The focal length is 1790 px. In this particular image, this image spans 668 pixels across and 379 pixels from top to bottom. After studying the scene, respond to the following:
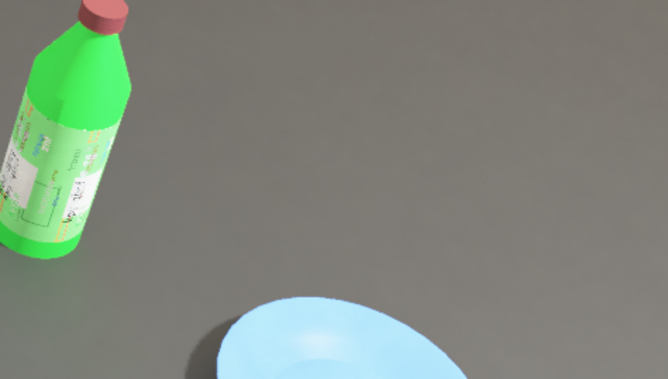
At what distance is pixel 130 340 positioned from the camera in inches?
47.12

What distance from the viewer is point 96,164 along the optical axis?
46.95 inches

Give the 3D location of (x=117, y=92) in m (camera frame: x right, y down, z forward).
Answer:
(-0.141, -0.063, 1.162)

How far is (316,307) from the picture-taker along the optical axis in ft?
4.128

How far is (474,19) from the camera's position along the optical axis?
169.6 cm

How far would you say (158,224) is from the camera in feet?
4.267

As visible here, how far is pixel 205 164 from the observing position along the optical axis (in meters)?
1.376

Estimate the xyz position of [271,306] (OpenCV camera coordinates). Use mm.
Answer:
(-43, 81, 1238)

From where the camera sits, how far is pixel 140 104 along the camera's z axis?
4.613 ft

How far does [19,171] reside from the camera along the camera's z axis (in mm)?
1192
